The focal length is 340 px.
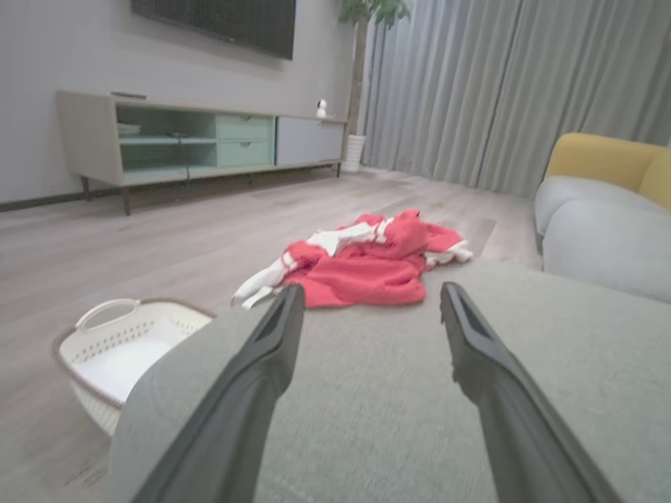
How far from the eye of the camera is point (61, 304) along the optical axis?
0.97 metres

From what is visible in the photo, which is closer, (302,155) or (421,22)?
(302,155)

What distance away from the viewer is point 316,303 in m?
0.35

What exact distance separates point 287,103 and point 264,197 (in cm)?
106.0

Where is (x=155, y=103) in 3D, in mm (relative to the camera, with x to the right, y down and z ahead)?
(-794, -659, 1604)

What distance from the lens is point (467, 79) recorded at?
3434mm

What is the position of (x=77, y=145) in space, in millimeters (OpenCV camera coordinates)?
(-1146, -472, 1622)

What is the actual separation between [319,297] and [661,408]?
306mm

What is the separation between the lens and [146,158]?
1775mm

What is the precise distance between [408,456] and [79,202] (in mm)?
2117

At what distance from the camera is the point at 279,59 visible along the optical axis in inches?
104.45

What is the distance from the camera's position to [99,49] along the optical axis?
1677 millimetres

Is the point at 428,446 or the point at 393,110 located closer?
the point at 428,446

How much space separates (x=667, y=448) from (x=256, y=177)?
280.4 centimetres

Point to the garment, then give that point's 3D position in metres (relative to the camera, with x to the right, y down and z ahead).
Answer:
(364, 262), at (0.032, 0.012, 0.369)

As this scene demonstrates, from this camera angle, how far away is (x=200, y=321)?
704 mm

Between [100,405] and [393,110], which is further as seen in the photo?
[393,110]

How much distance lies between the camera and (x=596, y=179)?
233.9 cm
